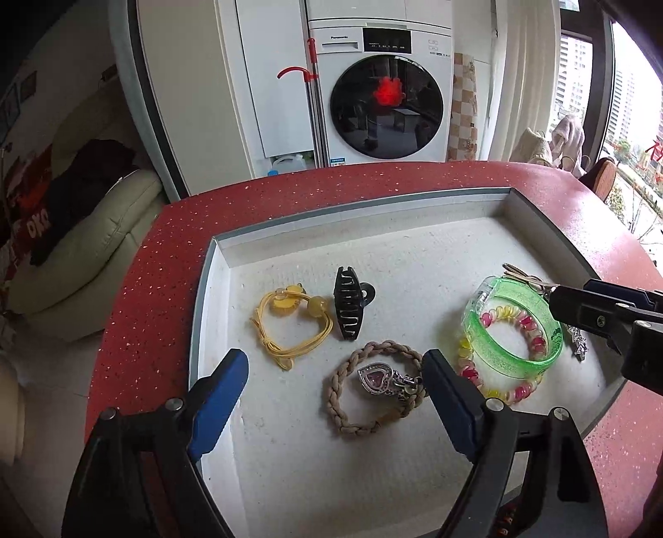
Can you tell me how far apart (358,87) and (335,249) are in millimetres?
953

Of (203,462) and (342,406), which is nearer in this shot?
(203,462)

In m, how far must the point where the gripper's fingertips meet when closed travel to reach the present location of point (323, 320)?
0.034

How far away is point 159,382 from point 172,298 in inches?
3.13

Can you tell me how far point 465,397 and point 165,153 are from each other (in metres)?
0.977

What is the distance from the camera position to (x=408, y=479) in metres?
0.097

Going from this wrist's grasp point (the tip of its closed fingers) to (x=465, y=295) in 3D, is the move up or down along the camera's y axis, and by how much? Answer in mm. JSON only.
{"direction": "up", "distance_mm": 26}

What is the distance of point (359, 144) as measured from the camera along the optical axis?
992 millimetres

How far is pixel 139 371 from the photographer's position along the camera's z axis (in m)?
0.150

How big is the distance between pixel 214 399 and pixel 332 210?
0.506ft

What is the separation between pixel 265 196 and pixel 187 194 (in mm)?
725

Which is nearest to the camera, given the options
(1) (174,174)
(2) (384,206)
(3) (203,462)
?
(3) (203,462)

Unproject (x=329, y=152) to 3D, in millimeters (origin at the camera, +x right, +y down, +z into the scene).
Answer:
(-20, -564, 1005)

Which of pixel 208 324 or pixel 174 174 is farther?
pixel 174 174

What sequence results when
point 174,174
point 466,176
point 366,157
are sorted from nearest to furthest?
point 466,176
point 174,174
point 366,157

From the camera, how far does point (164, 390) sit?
140 mm

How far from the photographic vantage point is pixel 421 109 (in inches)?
34.15

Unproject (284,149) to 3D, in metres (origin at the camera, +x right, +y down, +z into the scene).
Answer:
(-0.222, -0.596, 1.015)

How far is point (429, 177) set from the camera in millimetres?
287

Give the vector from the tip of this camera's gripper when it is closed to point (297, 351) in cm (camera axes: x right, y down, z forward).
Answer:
(-2.2, 0.6, 1.7)

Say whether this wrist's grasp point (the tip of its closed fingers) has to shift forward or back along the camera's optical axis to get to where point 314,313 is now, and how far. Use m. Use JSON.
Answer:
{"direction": "forward", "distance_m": 0.030}

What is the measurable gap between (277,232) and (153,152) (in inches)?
33.21

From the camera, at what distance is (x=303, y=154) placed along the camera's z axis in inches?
41.90

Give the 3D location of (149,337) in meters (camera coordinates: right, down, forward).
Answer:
(-0.155, 0.046, 0.170)

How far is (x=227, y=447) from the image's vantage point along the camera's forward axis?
109mm

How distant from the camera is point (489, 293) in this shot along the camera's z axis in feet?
0.465

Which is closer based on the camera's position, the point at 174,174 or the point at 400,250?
the point at 400,250
